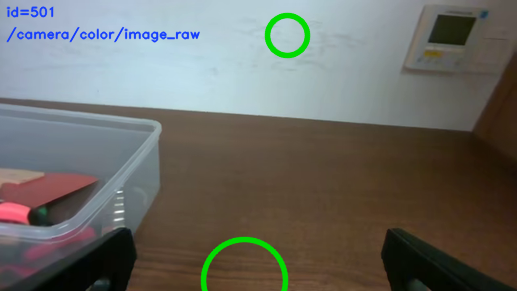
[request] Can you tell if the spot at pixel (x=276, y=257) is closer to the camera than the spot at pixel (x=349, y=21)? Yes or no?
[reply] Yes
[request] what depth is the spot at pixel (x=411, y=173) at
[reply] About 0.466 m
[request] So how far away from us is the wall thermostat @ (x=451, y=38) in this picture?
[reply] About 0.560 m
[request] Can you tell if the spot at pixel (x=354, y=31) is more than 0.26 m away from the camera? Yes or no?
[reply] Yes
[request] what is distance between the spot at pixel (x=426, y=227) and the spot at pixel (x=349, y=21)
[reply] About 0.421 m
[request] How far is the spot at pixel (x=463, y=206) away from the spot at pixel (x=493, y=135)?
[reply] About 0.337 m
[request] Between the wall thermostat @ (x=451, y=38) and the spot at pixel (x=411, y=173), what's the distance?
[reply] About 0.329 m
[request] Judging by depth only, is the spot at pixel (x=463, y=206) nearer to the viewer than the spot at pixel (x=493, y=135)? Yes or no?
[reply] Yes
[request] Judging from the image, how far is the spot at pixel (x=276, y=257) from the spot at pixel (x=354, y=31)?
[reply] About 0.491 m
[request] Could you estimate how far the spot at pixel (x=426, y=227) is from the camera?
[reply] About 0.351 m
